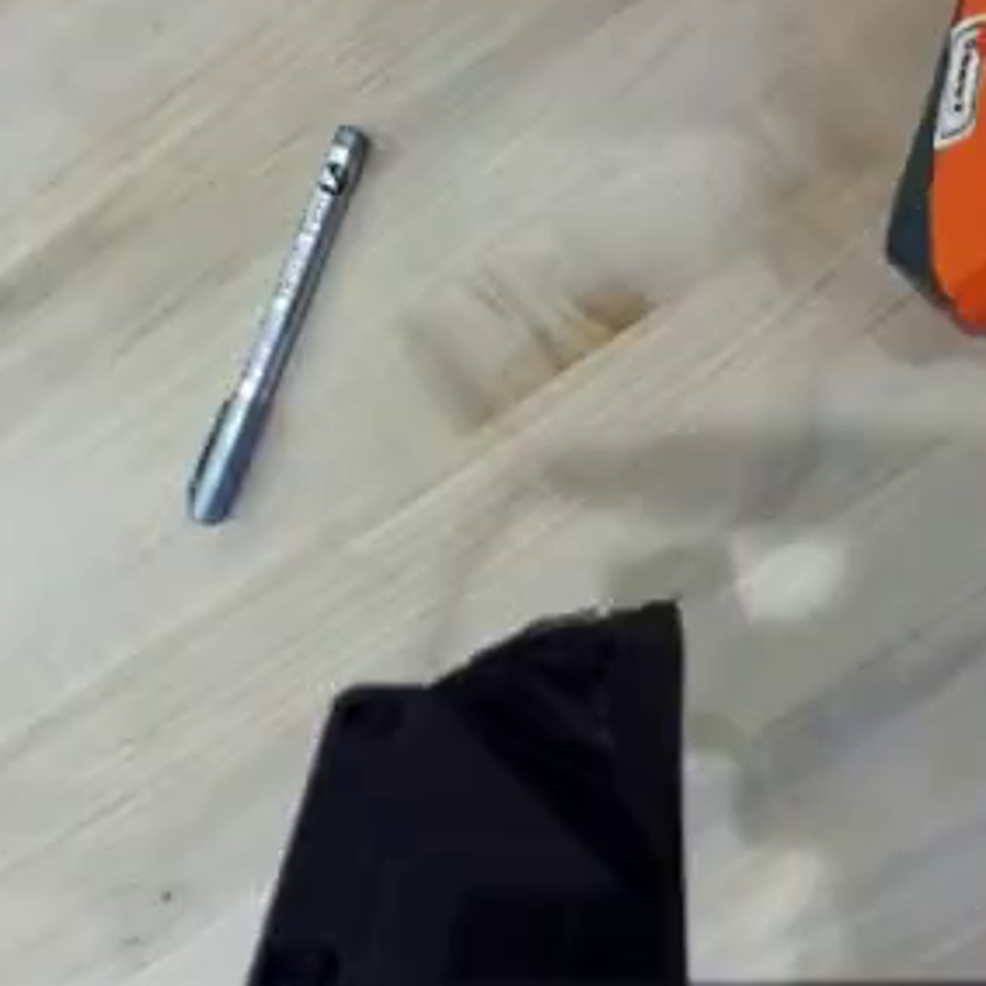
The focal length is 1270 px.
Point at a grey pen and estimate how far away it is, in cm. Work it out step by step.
Pixel: (214, 493)
Edges: (201, 522), (353, 125)
Apparent size = √((353 − 201)² + (522 − 125)²) = 425 px
Physical size ≈ 14.4 cm
Depth = focal length × physical size / apparent size = 1270 × 14.4 / 425 = 43.0 cm
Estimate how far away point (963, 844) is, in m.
0.423
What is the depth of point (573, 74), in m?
0.431
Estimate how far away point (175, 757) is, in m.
0.437
